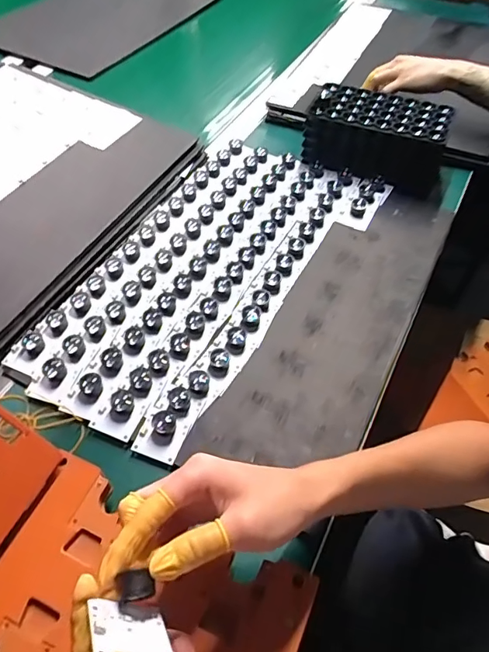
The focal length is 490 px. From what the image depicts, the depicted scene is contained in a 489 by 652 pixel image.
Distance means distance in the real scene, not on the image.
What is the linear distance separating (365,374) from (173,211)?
336 mm

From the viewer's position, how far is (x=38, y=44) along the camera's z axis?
4.664 ft

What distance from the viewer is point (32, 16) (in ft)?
4.438

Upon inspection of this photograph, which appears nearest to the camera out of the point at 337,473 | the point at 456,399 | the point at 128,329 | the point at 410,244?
the point at 337,473

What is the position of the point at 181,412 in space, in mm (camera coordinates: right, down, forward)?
(-62, 85, 476)

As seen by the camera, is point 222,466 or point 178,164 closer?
point 222,466

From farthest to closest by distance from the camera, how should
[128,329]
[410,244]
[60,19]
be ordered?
[60,19] → [410,244] → [128,329]

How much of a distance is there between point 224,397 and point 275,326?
10.6 cm

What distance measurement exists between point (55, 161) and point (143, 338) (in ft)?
1.027

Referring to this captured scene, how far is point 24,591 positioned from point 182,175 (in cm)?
53.4

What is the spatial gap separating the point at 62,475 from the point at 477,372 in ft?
2.400

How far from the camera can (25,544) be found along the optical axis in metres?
0.382

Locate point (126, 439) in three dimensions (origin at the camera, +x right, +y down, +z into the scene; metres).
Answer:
(-0.112, 0.109, 0.463)

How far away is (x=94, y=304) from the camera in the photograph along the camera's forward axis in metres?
0.563

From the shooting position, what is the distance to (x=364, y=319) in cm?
55.3

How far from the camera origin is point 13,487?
386 mm

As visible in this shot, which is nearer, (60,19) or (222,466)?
(222,466)

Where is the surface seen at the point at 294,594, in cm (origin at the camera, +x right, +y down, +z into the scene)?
(3.7, 19.8, 35.7)

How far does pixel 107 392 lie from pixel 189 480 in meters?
0.212

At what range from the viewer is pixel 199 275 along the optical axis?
0.591 metres

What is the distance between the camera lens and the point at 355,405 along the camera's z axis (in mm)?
485

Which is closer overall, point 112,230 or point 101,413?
point 101,413

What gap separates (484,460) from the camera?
42.1 centimetres
